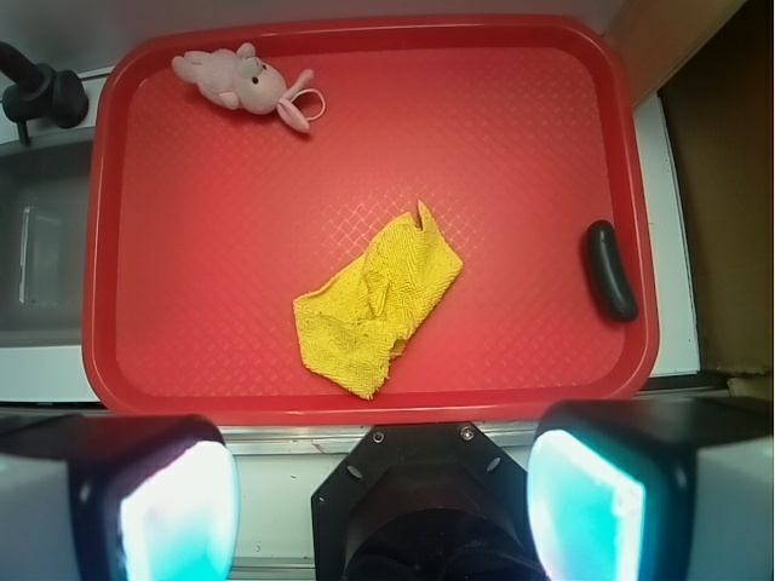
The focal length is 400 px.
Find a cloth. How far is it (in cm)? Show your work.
Location: (372, 304)
Edge pixels: (309, 369), (453, 249)
Apparent size = sqrt((453 - 309)^2 + (369 - 249)^2) = 187 px
Physical size: about 13.1 cm
Distance from the camera = focal length * physical size / apparent size = 400 * 13.1 / 187 = 28.0 cm
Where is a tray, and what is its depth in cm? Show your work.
Location: (183, 304)
Edge pixels: (89, 229), (644, 213)
Apparent size = sqrt((644 - 89)^2 + (229 - 213)^2) = 555 px
Physical size: about 40.7 cm
Distance from the camera = focal length * physical size / apparent size = 400 * 40.7 / 555 = 29.3 cm
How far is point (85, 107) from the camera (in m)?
0.313
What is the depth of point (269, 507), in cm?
28.0
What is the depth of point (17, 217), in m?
0.308
